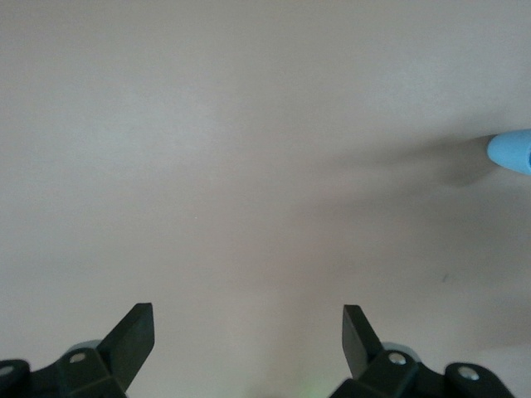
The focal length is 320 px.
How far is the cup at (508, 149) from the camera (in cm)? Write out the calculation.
True size ~ 6.0 cm
Edges: (508, 132), (508, 168)
Size in pixels = 168 - 132 = 36 px
Distance from the camera = focal length * true size / size in pixels = 320 * 6.0 / 36 = 53.3 cm
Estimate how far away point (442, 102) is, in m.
0.563
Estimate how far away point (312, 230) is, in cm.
60.8
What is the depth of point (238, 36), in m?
0.541
